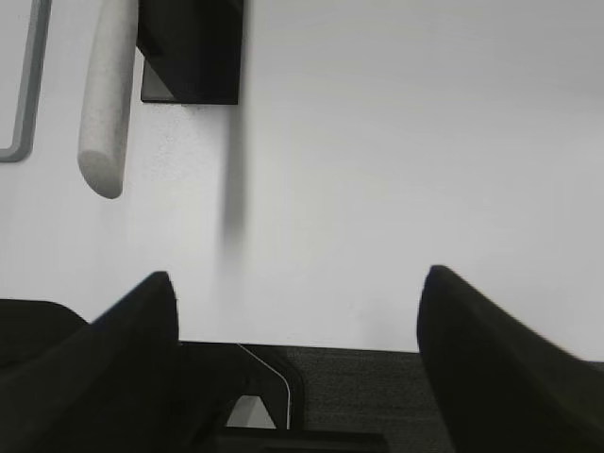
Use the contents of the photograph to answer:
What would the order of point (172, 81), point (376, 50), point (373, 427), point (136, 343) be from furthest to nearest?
point (373, 427), point (376, 50), point (172, 81), point (136, 343)

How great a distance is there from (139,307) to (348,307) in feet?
0.90

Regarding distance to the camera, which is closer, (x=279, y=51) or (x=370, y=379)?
(x=279, y=51)

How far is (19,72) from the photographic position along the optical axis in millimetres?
389

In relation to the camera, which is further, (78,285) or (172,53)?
(78,285)

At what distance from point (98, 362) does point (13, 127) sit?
378 mm

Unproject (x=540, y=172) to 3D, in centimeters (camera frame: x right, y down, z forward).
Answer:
(18.2, -2.9, 35.9)

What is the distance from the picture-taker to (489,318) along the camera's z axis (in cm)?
8.8

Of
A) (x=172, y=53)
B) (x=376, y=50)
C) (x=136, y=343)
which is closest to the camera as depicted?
(x=136, y=343)

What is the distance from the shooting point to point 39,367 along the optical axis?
0.07 m

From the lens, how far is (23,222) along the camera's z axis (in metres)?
0.37

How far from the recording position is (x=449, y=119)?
36.9cm

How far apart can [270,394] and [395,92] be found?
72.6cm

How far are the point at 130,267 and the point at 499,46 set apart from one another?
34.2 centimetres

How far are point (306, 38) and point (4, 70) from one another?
254 mm

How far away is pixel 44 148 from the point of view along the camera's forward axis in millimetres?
381

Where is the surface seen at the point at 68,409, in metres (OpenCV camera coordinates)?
(-0.032, 0.027, 0.064)

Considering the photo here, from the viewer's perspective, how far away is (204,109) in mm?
380

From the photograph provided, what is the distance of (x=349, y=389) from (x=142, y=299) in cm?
98.1

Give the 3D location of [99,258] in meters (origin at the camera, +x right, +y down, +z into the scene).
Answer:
(-0.160, 0.038, 0.365)

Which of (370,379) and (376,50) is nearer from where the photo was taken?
(376,50)

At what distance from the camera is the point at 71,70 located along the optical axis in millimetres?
391

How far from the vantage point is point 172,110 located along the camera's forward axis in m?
0.38
